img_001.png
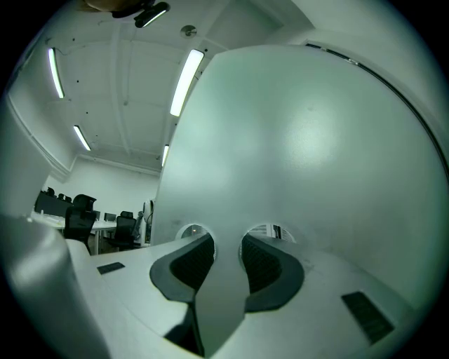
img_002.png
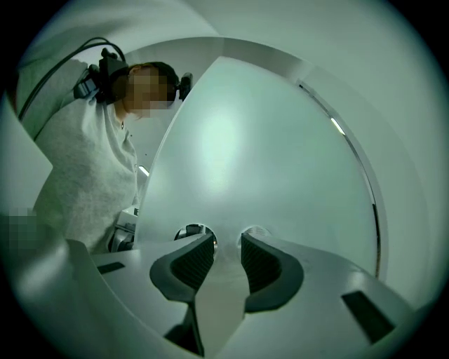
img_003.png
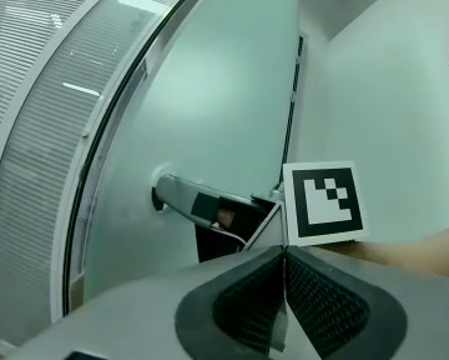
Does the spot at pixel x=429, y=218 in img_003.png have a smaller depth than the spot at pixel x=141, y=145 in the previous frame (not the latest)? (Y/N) Y.
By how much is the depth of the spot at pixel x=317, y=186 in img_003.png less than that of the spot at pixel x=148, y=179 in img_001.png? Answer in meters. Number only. 3.70
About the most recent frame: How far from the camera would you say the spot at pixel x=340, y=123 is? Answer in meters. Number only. 0.89
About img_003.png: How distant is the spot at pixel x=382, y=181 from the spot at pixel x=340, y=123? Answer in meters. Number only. 0.46
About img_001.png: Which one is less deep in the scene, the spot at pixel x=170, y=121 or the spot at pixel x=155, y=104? spot at pixel x=155, y=104
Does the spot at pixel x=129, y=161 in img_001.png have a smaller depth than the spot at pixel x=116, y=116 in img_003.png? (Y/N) N.
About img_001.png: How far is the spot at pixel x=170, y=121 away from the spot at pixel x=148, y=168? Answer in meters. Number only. 2.44
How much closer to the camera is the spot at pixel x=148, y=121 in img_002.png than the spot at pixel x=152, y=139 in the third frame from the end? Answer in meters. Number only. 0.57
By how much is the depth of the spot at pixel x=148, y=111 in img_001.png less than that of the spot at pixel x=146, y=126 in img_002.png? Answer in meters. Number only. 0.46
